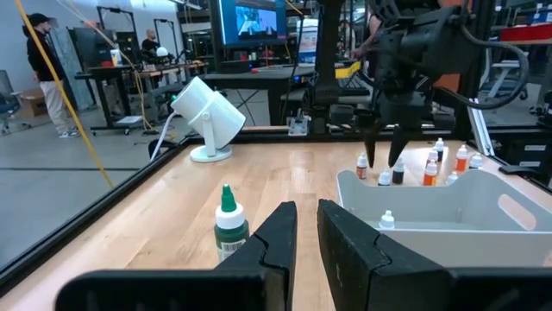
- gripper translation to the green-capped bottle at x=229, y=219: 5.6 centimetres to the left, 8.7 centimetres down, 12.7 centimetres forward
